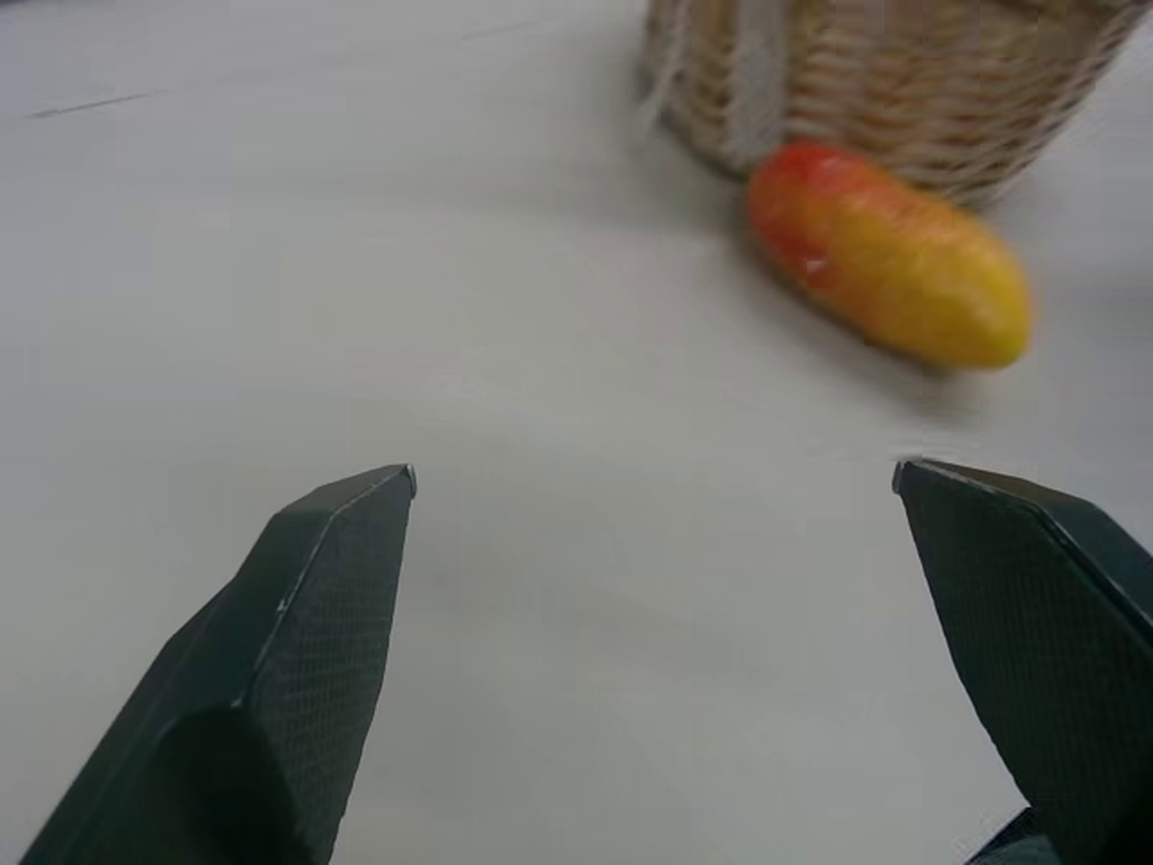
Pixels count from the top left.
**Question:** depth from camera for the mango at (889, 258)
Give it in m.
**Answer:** 0.235

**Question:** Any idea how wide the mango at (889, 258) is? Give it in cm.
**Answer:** 5.5

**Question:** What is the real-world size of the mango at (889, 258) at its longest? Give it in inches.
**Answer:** 4.5

